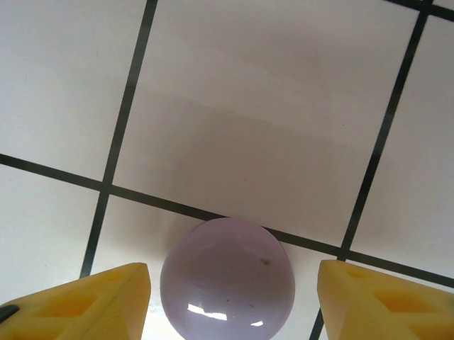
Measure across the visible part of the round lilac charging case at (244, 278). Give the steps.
True span ≈ 4.8 cm
Endpoints: (160, 278), (294, 278)
Span in the image = 294 - 160 = 134 px
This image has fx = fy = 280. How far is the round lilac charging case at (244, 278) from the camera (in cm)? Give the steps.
Distance = focal length · true span / span in the image = 280 · 4.8 / 134 = 10.0 cm
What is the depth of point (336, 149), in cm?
11.0
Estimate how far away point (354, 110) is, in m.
0.109
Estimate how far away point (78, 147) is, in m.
0.109
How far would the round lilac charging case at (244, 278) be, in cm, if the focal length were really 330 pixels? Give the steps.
Distance = focal length · true span / span in the image = 330 · 4.8 / 134 = 11.8 cm
